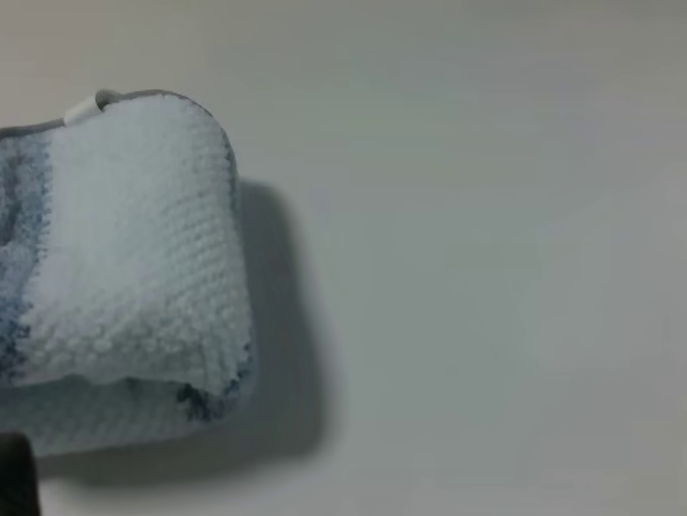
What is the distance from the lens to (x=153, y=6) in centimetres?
62.5

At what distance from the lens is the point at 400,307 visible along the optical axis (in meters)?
0.458

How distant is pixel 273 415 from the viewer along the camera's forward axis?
41.8 centimetres

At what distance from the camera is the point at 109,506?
389mm

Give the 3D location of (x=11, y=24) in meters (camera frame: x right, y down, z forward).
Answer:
(-0.224, -0.157, 0.611)

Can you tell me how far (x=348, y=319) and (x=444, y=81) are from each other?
0.652 ft

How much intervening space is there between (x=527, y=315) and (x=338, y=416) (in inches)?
4.44

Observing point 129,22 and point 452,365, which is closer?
point 452,365

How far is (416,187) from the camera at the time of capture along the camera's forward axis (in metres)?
0.513

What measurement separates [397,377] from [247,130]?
7.68 inches

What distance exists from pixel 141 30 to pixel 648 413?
15.95 inches

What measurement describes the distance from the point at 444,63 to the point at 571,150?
0.356ft

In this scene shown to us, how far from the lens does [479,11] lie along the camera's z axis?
62.4 cm

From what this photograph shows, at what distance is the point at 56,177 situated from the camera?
403 millimetres

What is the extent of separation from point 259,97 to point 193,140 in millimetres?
164

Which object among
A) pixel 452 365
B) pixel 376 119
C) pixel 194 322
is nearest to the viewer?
pixel 194 322

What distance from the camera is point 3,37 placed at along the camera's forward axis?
1.976ft

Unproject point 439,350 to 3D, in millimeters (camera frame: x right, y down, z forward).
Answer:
(47, 46, 441)

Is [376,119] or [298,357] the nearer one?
[298,357]

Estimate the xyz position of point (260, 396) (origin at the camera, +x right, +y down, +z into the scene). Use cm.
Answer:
(-3.9, 6.5, 42.4)

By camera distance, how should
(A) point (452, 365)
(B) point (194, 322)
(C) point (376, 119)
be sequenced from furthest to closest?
(C) point (376, 119), (A) point (452, 365), (B) point (194, 322)

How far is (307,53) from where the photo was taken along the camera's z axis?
23.36 inches

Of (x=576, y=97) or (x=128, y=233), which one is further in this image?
(x=576, y=97)
